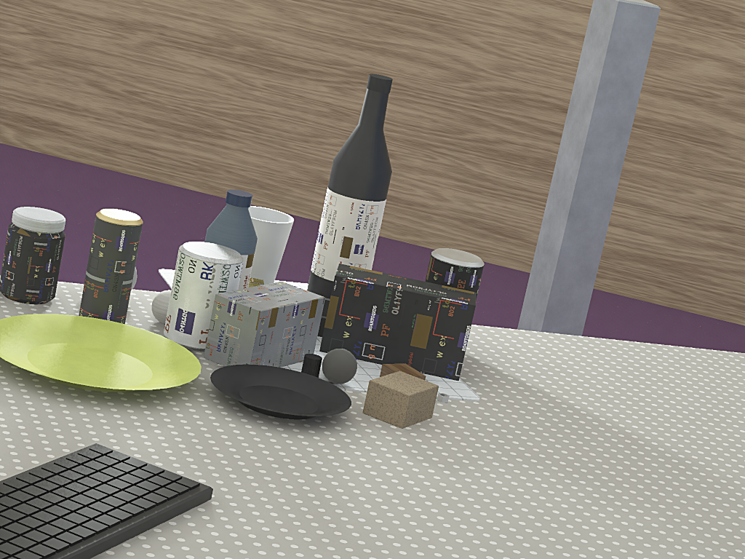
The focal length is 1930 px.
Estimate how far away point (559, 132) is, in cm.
557.6
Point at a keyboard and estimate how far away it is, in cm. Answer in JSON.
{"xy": [89, 504], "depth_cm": 165.3}
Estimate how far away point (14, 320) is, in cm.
209.2
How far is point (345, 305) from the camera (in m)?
2.25
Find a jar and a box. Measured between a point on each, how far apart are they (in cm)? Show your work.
Jar: pixel (33, 255), depth ≈ 220.2 cm
Box: pixel (399, 321), depth ≈ 225.4 cm
Gap across the image ≈ 42.6 cm
Depth gap = 225.4 − 220.2 = 5.2 cm
Distance = √(gap across the image² + depth gap²) = √(42.6² + 5.2²) = 42.9 cm
